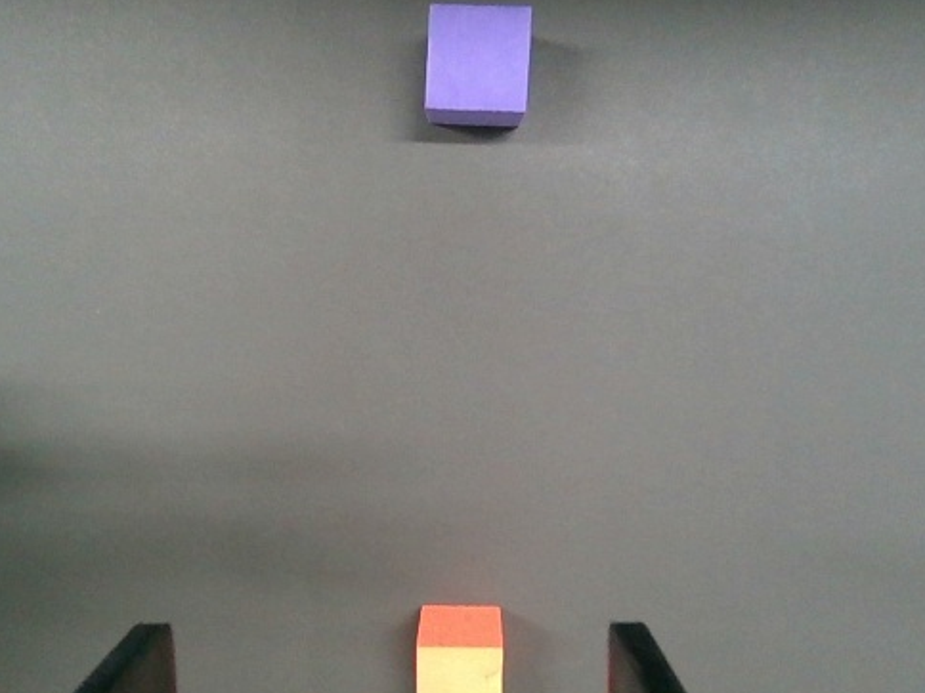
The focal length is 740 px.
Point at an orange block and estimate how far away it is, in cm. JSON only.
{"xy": [463, 663], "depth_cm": 50.8}
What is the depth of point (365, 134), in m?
0.505
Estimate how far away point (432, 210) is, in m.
0.512
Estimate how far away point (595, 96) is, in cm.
49.2
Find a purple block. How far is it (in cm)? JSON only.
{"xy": [478, 62], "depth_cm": 43.7}
